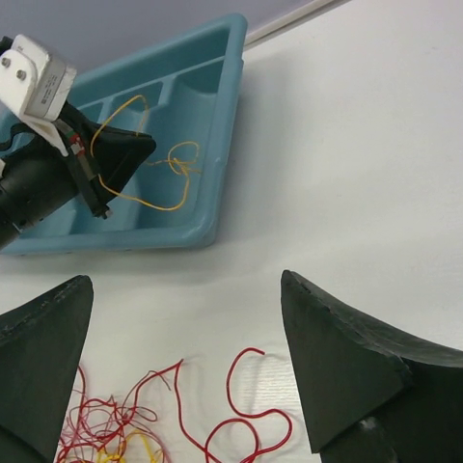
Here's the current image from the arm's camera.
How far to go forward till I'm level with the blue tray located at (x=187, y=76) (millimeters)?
around 417 millimeters
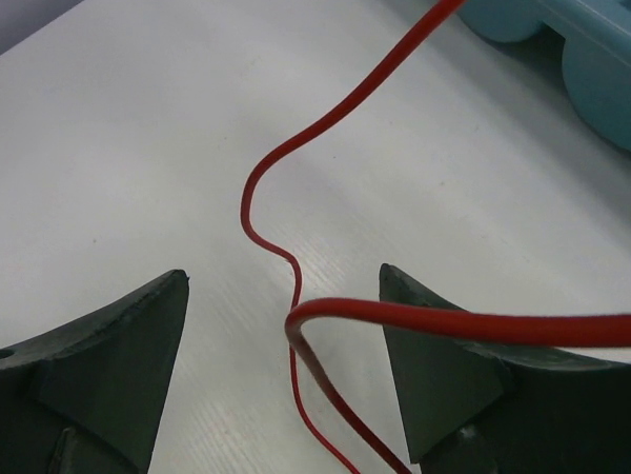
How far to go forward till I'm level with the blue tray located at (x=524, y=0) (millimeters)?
around 165 millimeters
